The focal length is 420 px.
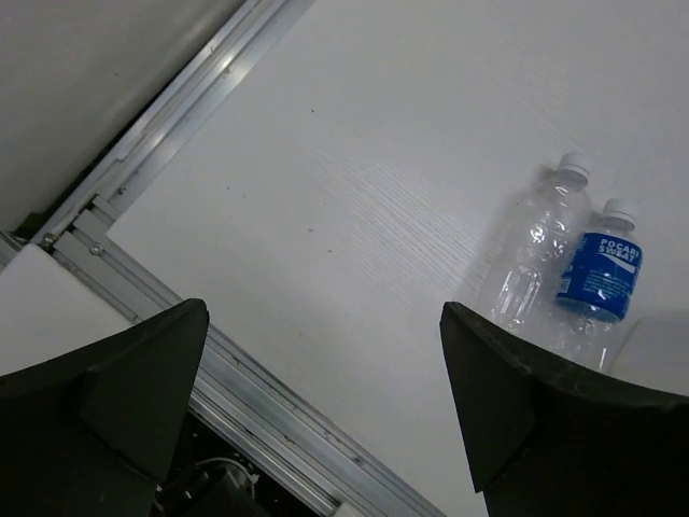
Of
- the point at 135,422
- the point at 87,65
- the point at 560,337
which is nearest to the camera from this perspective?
the point at 135,422

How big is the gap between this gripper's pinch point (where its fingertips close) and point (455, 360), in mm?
48

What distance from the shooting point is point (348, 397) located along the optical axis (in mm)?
416

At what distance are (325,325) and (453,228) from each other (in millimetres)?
165

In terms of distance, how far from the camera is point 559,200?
0.430 m

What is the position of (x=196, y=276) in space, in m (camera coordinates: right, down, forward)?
(-0.139, 0.014, 0.419)

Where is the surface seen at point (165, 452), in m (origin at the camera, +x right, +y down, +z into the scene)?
(-0.048, 0.053, 0.117)

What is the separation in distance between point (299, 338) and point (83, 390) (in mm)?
343

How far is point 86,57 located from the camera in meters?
0.365

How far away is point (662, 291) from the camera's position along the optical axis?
0.440 meters

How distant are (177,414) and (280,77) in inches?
15.60

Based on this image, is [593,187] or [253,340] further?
[593,187]

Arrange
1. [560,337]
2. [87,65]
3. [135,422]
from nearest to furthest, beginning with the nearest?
[135,422]
[87,65]
[560,337]

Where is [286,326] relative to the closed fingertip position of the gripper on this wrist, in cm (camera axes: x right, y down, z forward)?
(-4.4, 4.7, 27.0)

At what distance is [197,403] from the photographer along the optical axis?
0.411 meters

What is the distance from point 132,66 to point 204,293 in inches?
9.33

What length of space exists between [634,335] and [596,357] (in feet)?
0.143

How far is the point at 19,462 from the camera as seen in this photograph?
64mm

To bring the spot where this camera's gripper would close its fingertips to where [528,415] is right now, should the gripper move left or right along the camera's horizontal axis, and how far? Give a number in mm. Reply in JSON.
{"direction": "right", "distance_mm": 43}

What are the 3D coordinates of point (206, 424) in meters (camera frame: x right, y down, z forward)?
(-0.127, 0.158, 0.409)

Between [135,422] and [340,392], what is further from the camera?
[340,392]

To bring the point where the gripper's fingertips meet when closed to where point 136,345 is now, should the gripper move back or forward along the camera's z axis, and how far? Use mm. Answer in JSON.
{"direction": "back", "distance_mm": 49}

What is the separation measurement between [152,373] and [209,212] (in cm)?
33.6

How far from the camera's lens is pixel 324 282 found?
1.394ft

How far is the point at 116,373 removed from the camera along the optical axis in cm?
9.1

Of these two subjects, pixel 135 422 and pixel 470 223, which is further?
pixel 470 223

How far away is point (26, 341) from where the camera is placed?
397mm
